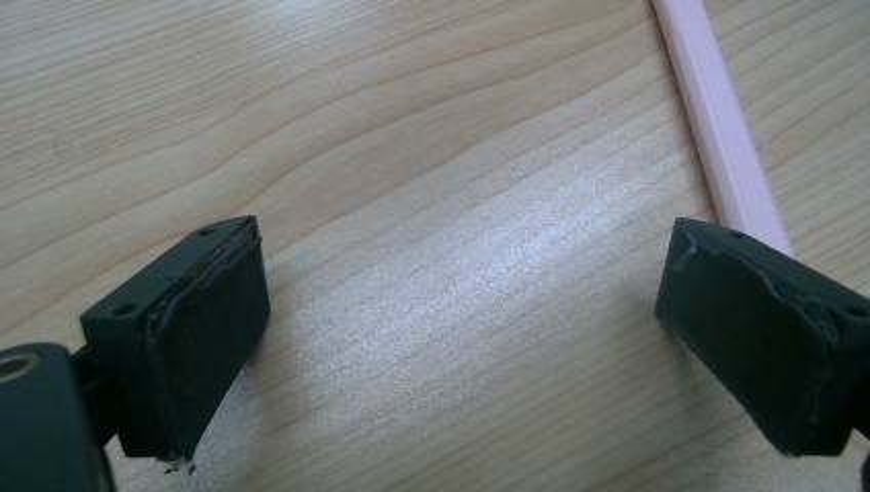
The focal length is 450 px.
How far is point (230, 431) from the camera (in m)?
0.090
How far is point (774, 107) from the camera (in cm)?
12.6
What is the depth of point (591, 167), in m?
0.117
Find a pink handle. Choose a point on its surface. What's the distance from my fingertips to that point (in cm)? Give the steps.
Where the fingertips would meet: pixel (474, 254), depth ≈ 11.2 cm
Pink handle: pixel (743, 201), depth ≈ 10.7 cm
Forward = object depth − fingertip depth = 10.7 − 11.2 = -0.5 cm
Right of the fingertips ≈ 6.5 cm
Down from the fingertips ≈ -1.3 cm
Straight-line distance = √(forward² + right² + down²) = √((-0.5)² + 6.5² + (-1.3)²) = 6.6 cm
